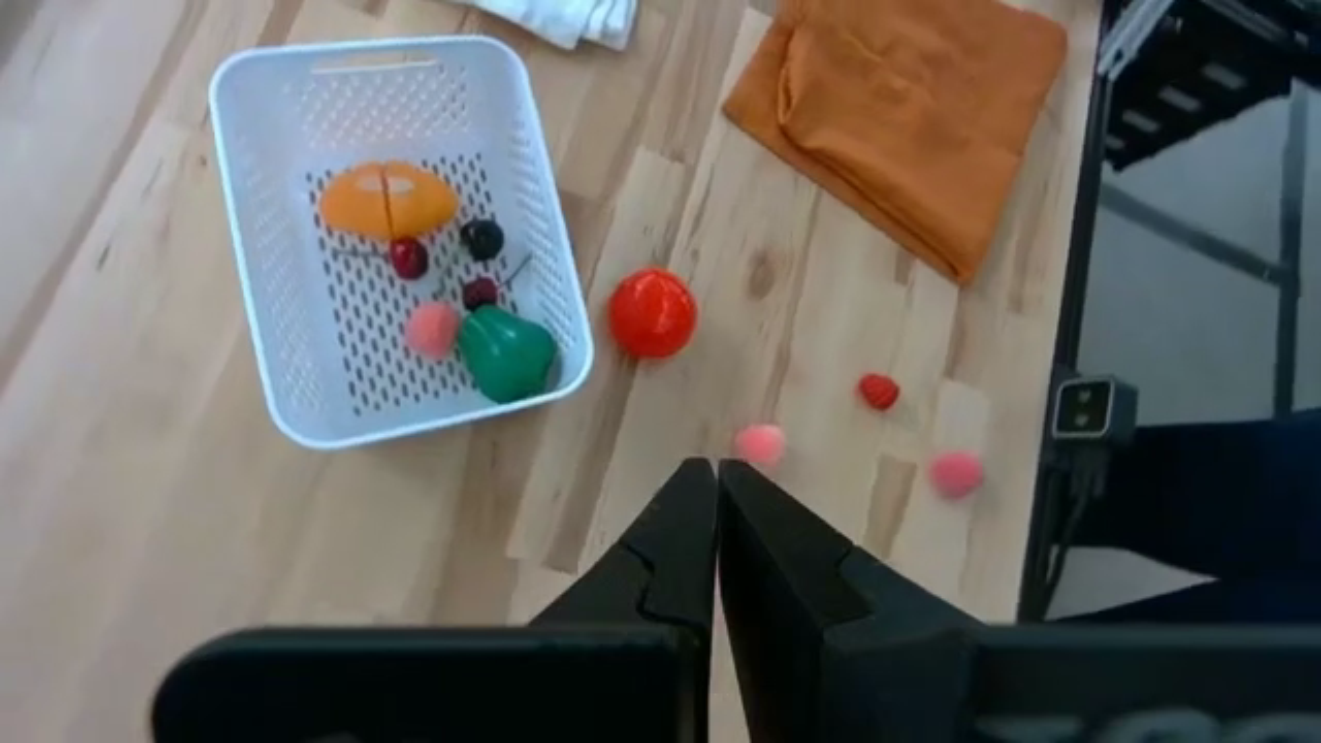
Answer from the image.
Prompt: On a crowded shelf, which would be harder to squeeze into a gap, the white perforated plastic tub at (327, 106) or the pink ball at (434, 320)?
Response: the white perforated plastic tub

Prompt: Would a block dropped immediately to the image-left of the red ball at (653, 306) crowd the space between the red ball at (653, 306) and the pink ball at (434, 320)?
Response: yes

Prompt: Reading the image from right to left, which do you come to first, the red ball at (653, 306) or the pink ball at (434, 320)?
Response: the red ball

